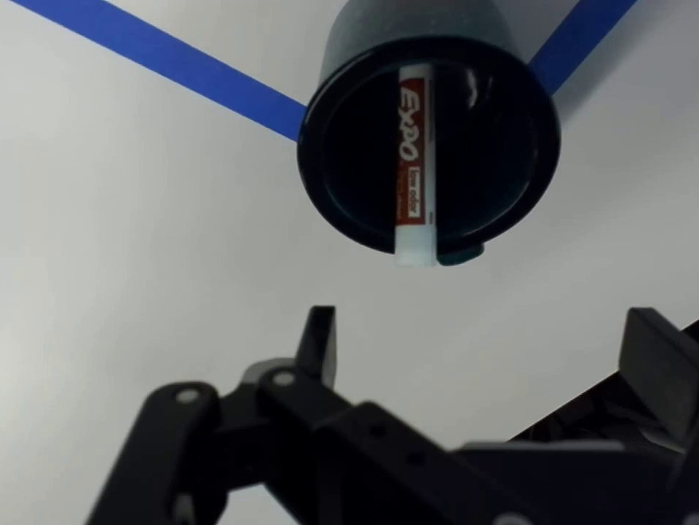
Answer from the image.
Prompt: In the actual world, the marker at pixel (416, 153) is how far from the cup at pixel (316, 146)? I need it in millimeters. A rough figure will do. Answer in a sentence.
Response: The estimated distance from the cup at pixel (316, 146) to the marker at pixel (416, 153) is 45 mm.

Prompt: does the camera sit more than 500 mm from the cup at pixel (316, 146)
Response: No

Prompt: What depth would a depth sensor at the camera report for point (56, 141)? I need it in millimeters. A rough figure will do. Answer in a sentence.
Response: The estimated depth of point (56, 141) from the camera is 322 mm.

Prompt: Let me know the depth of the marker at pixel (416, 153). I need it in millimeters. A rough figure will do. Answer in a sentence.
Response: As far as I can tell, the marker at pixel (416, 153) is 229 mm from the camera.

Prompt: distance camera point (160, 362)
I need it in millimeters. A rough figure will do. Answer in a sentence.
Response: Point (160, 362) has a depth from the camera of 478 mm.

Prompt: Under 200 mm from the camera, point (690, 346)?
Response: Yes

